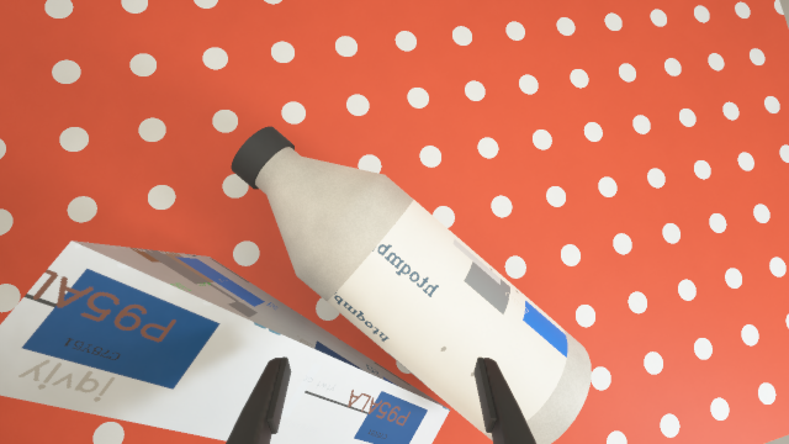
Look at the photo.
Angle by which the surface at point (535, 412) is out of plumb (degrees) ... 71
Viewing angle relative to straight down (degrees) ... 12
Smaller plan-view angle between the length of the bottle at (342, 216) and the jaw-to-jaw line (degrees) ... 39
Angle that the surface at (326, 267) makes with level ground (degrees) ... 39
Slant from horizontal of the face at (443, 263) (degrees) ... 23
